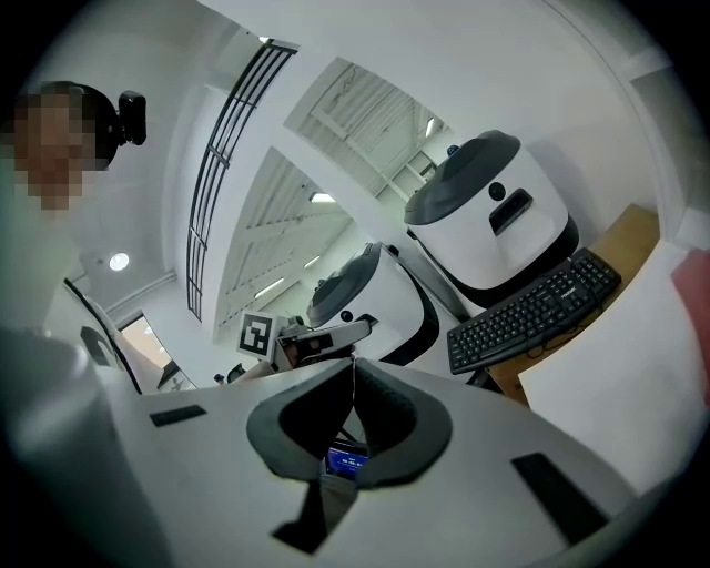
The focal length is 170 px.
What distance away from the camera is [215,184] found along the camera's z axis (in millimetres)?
1778

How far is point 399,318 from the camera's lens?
660 millimetres

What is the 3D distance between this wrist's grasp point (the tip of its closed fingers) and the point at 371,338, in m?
0.618

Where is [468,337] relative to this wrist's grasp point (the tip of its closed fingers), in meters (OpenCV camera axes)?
(0.304, 0.098, 0.276)

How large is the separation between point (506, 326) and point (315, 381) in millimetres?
441

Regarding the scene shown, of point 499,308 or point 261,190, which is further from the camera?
point 261,190

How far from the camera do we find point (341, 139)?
2.103m

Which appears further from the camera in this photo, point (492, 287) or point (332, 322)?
point (332, 322)

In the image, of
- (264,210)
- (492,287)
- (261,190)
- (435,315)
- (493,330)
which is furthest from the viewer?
(264,210)

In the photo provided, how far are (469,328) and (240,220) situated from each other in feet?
7.679

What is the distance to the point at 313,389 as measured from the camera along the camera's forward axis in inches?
2.71

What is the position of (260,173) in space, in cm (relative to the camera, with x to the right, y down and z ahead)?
(-97.6, -109.2, 140.7)

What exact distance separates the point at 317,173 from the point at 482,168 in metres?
1.213

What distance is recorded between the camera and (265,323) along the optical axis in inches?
8.51

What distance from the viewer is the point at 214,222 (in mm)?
1862

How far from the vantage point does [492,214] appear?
0.385 meters

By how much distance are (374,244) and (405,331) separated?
0.453 meters

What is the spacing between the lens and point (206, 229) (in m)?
2.192

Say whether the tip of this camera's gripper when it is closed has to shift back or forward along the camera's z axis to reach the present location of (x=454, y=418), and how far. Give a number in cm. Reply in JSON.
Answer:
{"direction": "back", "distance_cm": 6.1}

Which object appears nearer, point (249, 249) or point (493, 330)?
point (493, 330)

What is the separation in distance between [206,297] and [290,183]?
9.721ft

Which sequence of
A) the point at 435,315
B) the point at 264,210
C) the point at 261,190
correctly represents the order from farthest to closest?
1. the point at 264,210
2. the point at 261,190
3. the point at 435,315

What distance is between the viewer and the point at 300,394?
2.50 inches

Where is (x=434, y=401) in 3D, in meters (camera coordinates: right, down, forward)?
(0.032, 0.050, 0.057)

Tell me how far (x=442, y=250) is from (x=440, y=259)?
0.208ft

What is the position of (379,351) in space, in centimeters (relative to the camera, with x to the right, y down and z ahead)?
(10.5, 30.7, 69.5)

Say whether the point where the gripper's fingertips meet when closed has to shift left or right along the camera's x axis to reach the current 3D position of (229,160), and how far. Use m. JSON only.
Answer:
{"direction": "left", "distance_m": 1.613}
